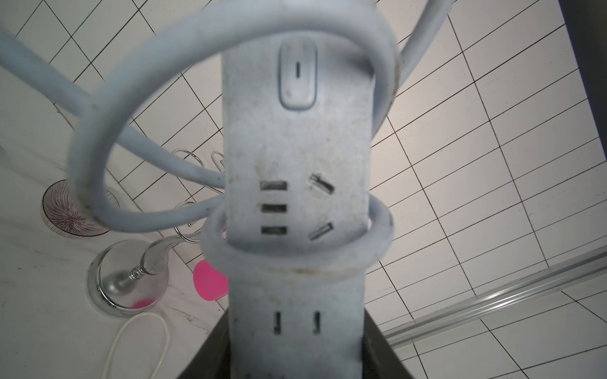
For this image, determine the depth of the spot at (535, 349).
It's roughly 40.0 cm from the lens.
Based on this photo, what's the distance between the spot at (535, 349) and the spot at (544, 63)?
They're about 49.0 cm apart.
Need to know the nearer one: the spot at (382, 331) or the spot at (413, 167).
The closer one is the spot at (413, 167).
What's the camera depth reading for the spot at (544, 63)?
Approximately 37.5 cm.
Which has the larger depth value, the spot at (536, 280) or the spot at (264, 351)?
The spot at (536, 280), I'd say.
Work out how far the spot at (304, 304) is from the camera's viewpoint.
The spot at (304, 304) sits about 7.2 cm away.
